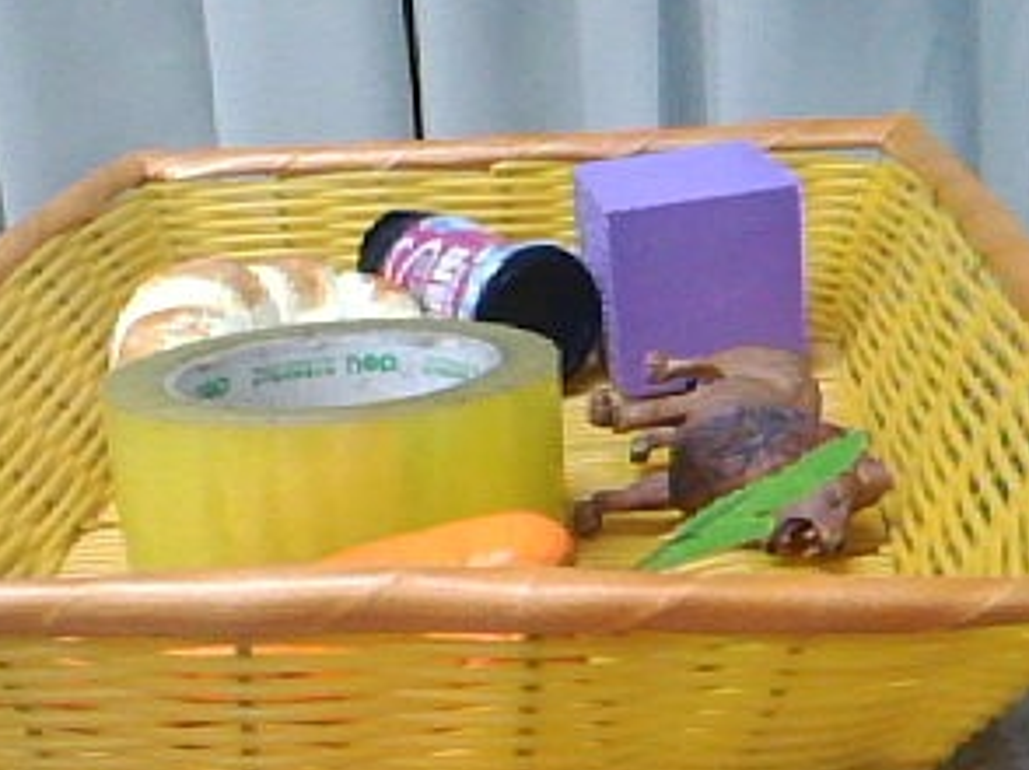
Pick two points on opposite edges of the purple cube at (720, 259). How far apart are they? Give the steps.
Physical size: about 6.4 cm
Edges: (595, 281), (806, 245)
Size in the image = sqrt((806 - 595)^2 + (281 - 245)^2) = 214 px
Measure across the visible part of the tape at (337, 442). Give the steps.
Physical size: about 10.3 cm
Edges: (112, 469), (559, 406)
Size in the image = sqrt((559 - 112)^2 + (469 - 406)^2) = 451 px
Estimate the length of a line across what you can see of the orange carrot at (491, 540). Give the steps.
Physical size: about 3.9 cm
Edges: (365, 544), (571, 539)
Size in the image = sqrt((571 - 365)^2 + (544 - 539)^2) = 206 px
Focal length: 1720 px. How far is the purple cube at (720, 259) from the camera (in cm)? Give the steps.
Distance = focal length * physical size / size in the image = 1720 * 6.4 / 214 = 51.4 cm
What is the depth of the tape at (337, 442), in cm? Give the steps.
Distance = focal length * physical size / size in the image = 1720 * 10.3 / 451 = 39.3 cm
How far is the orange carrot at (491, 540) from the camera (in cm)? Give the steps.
Distance = focal length * physical size / size in the image = 1720 * 3.9 / 206 = 32.6 cm
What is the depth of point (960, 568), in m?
0.355
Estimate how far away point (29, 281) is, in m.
0.520
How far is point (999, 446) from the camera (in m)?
0.370
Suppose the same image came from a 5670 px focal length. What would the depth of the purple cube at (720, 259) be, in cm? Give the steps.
Distance = focal length * physical size / size in the image = 5670 * 6.4 / 214 = 169.6 cm
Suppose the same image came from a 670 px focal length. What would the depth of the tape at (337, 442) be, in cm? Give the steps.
Distance = focal length * physical size / size in the image = 670 * 10.3 / 451 = 15.3 cm
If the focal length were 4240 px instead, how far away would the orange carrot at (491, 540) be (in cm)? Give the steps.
Distance = focal length * physical size / size in the image = 4240 * 3.9 / 206 = 80.3 cm
